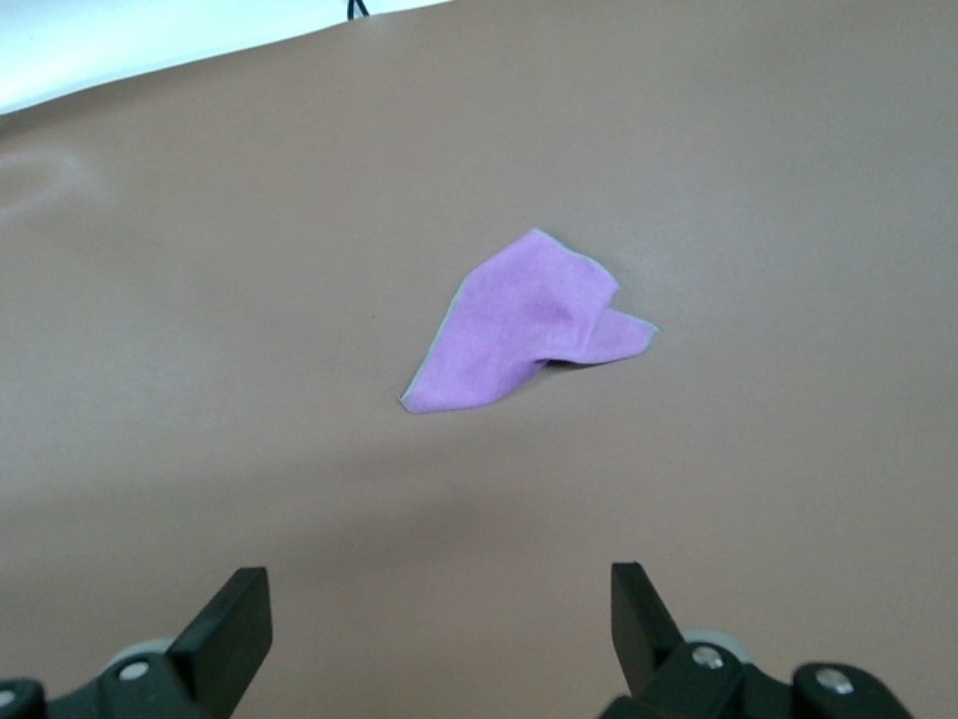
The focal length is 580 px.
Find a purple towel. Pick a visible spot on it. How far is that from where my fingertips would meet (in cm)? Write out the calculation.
Where the fingertips would meet: pixel (444, 572), depth ≈ 16.4 cm
Purple towel: pixel (530, 307), depth ≈ 60.0 cm
Forward = object depth − fingertip depth = 60.0 − 16.4 = 43.6 cm
Right of the fingertips ≈ 6.0 cm
Down from the fingertips ≈ -11.6 cm
Total distance = √(forward² + right² + down²) = √(43.6² + 6.0² + (-11.6)²) = 45.5 cm
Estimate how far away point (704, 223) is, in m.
0.59
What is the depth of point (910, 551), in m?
0.58
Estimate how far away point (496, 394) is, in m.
0.60
